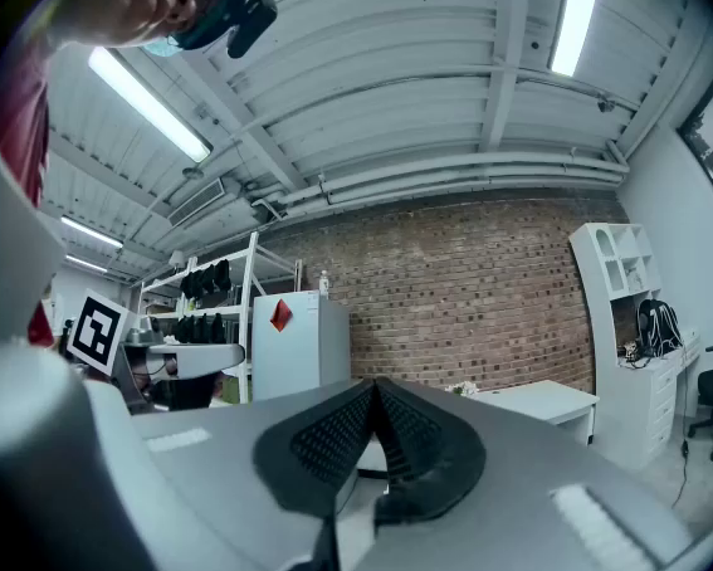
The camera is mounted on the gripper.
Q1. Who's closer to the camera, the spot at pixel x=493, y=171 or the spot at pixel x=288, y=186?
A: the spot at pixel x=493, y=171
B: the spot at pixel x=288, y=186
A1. A: the spot at pixel x=493, y=171

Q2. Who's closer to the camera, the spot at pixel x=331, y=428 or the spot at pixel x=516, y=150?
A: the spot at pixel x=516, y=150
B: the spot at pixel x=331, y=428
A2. B: the spot at pixel x=331, y=428

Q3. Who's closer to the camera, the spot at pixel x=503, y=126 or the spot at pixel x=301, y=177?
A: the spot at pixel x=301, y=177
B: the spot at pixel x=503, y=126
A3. B: the spot at pixel x=503, y=126

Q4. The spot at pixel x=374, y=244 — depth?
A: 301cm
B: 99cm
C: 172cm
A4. C: 172cm

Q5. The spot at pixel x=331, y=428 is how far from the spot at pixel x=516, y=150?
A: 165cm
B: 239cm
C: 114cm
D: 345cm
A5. B: 239cm

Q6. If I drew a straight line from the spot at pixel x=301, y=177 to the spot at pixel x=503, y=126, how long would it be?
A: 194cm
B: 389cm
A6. A: 194cm

